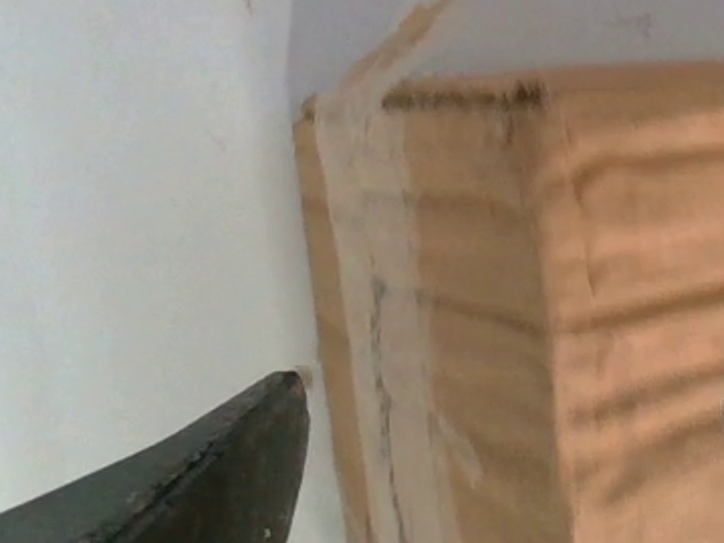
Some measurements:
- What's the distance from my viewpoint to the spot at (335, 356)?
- 0.275m.
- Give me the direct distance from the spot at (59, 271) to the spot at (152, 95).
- 0.055m.
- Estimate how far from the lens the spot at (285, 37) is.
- 0.271m.
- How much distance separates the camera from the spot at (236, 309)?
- 0.274m.
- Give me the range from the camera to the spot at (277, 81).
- 0.271m.
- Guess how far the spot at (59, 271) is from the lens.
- 0.256m.
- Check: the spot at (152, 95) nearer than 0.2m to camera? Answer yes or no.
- No.
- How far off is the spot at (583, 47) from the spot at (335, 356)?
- 0.144m.
